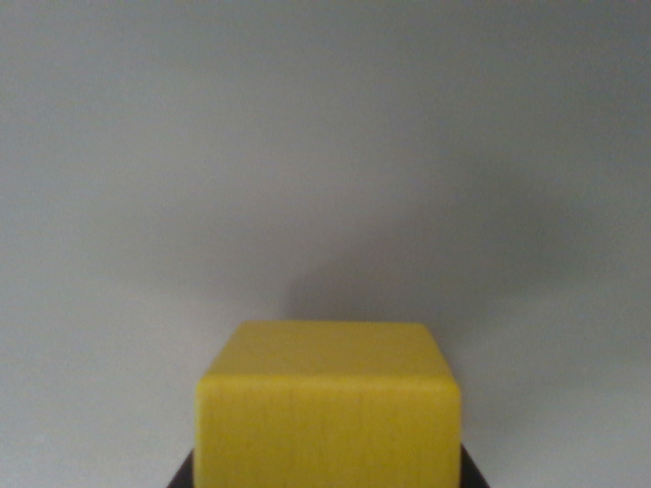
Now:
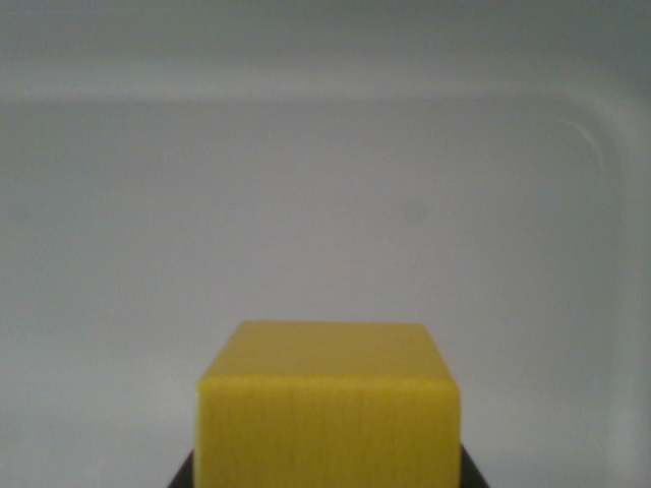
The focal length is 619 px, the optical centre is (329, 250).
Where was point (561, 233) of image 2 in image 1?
out of view
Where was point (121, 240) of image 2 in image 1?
out of view
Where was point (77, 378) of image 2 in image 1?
out of view
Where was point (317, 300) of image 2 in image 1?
hidden
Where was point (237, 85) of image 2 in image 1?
out of view
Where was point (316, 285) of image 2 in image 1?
hidden
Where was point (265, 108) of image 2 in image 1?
out of view
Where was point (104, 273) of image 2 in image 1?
out of view
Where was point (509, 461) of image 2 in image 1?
out of view
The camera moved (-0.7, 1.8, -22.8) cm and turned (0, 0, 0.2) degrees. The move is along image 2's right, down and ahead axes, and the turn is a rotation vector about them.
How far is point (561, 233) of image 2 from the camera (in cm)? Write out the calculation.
Same point in image 1: out of view, so can't triangulate
Depth ≈ 37.0 cm
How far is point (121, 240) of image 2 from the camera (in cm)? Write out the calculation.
Same point in image 1: out of view, so can't triangulate
Depth ≈ 38.2 cm
